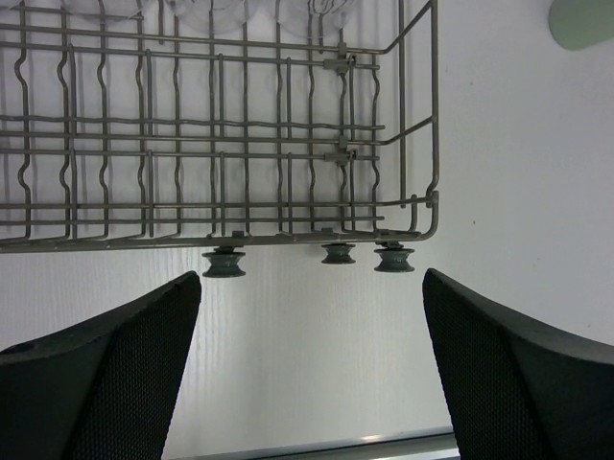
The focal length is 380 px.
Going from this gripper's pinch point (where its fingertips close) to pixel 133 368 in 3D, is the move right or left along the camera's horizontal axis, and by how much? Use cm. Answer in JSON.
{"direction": "left", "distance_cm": 4.3}

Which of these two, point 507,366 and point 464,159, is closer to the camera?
point 507,366

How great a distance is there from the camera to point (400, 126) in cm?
32.7

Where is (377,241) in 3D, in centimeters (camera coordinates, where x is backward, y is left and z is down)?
(-26.4, -4.5, 0.7)

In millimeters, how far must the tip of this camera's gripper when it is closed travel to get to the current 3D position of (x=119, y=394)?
79

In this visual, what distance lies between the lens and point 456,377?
0.114m

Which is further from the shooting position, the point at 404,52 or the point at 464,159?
the point at 464,159

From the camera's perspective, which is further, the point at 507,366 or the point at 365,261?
the point at 365,261

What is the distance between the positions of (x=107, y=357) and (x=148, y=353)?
0.82 inches

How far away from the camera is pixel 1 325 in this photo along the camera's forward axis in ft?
0.991

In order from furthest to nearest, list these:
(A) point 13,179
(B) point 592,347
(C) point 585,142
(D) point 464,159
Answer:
(C) point 585,142, (D) point 464,159, (A) point 13,179, (B) point 592,347

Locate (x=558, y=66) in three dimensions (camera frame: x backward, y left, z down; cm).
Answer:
(-38.4, -25.4, -17.0)

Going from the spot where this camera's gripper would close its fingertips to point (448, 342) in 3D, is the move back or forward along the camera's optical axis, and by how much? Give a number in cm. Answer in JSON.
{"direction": "back", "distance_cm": 2.9}

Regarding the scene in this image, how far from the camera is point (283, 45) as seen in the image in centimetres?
33.0

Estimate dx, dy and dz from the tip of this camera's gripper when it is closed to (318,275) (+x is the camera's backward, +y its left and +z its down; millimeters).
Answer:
(-197, -8, 22)

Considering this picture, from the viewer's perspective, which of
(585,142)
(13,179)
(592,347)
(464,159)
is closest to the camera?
(592,347)

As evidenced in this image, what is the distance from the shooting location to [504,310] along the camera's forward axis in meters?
0.101

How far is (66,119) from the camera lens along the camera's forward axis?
298 millimetres

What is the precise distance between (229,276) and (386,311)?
173mm

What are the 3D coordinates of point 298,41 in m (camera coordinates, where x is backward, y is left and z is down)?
(-0.335, 0.012, -0.170)

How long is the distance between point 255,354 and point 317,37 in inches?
11.45

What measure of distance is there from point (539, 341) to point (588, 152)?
1.349ft

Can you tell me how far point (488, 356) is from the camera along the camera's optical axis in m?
0.094

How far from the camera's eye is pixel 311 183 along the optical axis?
0.340m

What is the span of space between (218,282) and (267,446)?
0.521 feet

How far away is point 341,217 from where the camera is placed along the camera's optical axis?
0.344 m
